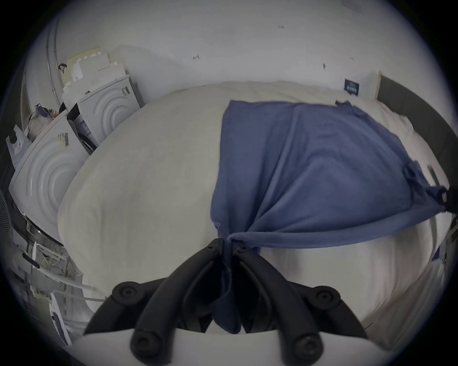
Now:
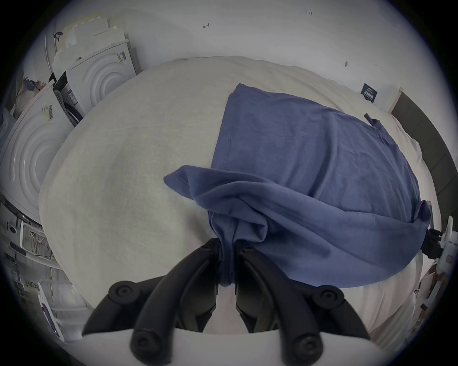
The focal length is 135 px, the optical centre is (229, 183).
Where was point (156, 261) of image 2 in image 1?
[176, 222]
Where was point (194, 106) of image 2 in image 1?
[197, 125]
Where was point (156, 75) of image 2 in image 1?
[160, 106]
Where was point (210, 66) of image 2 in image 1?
[205, 93]
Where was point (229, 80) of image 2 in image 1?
[221, 103]
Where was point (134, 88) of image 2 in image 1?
[144, 118]
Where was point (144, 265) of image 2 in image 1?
[166, 227]
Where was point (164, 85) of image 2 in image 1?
[170, 113]
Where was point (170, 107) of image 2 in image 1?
[178, 129]
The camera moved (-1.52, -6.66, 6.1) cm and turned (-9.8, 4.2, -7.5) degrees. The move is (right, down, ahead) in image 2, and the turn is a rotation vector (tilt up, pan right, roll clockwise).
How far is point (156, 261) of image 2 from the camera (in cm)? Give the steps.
Same point in image 1: (176, 222)
Lens distortion: too large to triangulate
Depth ≈ 11.1 cm
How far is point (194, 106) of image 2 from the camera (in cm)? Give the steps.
Same point in image 1: (197, 125)
Lens distortion: too large to triangulate
Depth ≈ 24.0 cm
